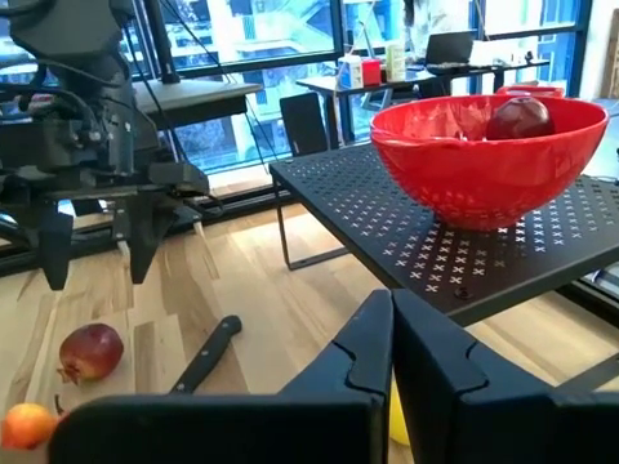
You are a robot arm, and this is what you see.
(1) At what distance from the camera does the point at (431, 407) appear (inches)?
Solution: 2.7 in.
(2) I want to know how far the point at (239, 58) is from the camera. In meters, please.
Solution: 3.485 m.
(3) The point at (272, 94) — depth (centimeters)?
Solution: 367.4 cm.
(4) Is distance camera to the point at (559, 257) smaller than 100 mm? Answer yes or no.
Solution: No.
